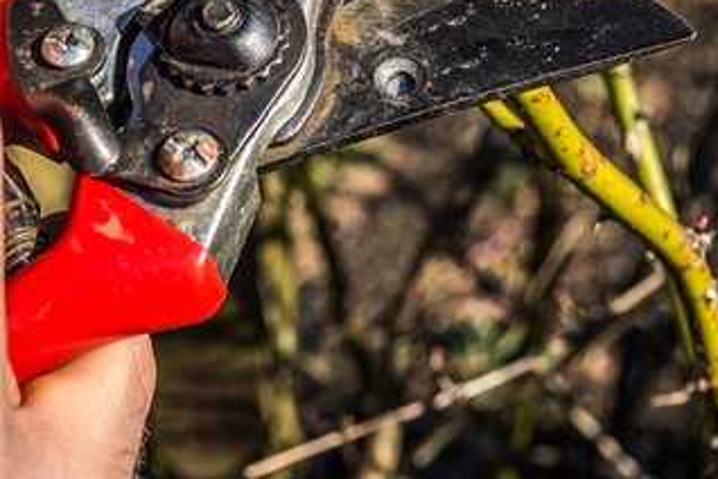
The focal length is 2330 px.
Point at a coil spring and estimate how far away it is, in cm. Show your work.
Pixel: (19, 222)
Edges: (10, 161), (23, 267)
Span in the image = sqrt((23 - 10)**2 + (267 - 161)**2) = 107 px
Actual span ~ 1.4 cm
Depth = focal length * actual span / span in the image = 2330 * 1.4 / 107 = 30.5 cm
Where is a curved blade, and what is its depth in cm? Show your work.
Pixel: (470, 44)
Edges: (267, 152), (664, 7)
Span in the image = sqrt((664 - 267)**2 + (152 - 7)**2) = 423 px
Actual span ~ 5.5 cm
Depth = focal length * actual span / span in the image = 2330 * 5.5 / 423 = 30.3 cm
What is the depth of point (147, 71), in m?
0.304
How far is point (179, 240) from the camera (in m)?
0.288
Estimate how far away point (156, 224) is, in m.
0.290
